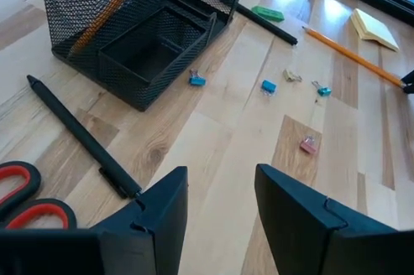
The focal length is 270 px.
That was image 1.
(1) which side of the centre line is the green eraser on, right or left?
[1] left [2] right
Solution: 2
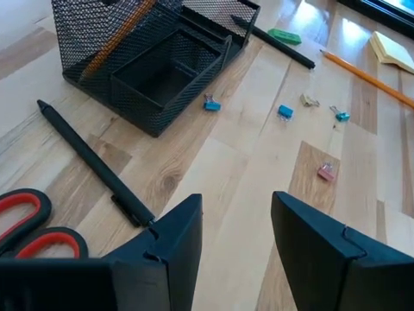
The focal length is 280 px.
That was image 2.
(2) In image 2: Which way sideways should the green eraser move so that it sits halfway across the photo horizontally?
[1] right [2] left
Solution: 2
